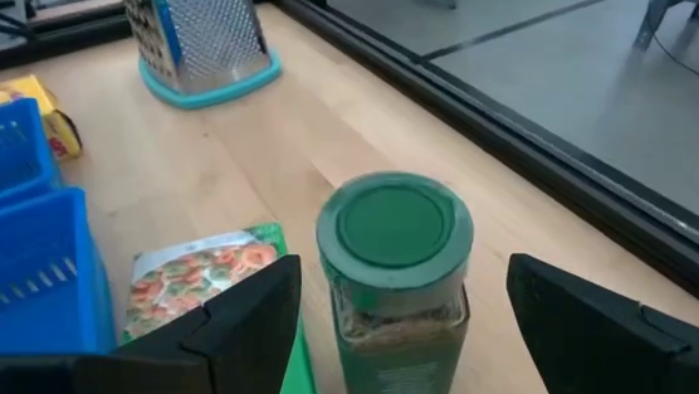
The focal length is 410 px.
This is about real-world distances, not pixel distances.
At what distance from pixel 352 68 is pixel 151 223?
0.24 m

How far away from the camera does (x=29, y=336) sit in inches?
8.37

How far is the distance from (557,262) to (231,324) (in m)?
0.21

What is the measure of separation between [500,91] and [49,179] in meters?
1.98

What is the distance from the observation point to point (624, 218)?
226mm

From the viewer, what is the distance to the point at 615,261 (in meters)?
0.22

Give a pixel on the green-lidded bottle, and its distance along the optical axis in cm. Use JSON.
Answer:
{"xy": [394, 293], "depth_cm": 10.0}

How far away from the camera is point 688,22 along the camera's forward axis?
7.435 ft

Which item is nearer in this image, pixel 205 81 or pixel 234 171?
pixel 234 171

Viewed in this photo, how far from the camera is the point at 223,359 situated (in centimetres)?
6.2

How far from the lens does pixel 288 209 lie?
0.27 metres

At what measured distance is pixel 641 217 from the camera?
0.23 metres

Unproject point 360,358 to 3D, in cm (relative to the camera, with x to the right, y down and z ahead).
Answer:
(0.3, 5.0, 12.5)

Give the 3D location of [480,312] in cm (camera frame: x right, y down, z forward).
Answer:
(6.8, 6.0, 20.6)

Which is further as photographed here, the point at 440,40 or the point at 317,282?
the point at 440,40

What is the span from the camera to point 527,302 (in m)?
0.09

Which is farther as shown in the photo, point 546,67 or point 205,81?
point 546,67

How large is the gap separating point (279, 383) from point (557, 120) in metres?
1.91
